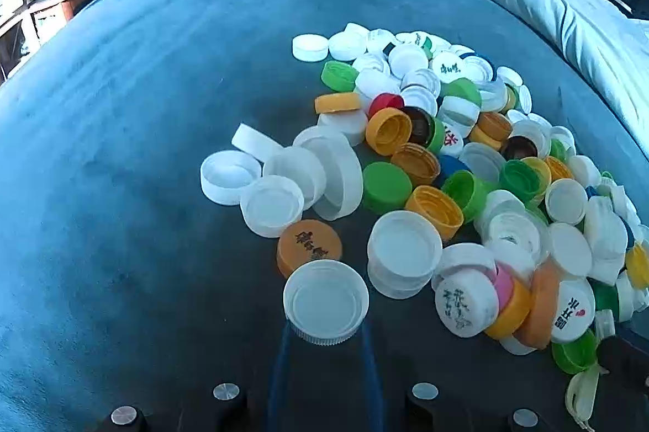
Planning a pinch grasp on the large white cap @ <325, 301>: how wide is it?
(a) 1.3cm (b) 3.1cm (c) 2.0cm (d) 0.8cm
(b)
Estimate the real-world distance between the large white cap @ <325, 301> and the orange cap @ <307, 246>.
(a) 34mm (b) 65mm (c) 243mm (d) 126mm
(a)
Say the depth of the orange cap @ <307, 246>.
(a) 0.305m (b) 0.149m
(b)
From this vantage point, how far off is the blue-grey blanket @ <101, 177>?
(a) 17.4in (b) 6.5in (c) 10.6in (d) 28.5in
(b)
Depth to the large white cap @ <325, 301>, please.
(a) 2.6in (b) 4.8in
(b)
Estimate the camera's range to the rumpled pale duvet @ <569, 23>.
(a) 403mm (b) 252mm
(a)
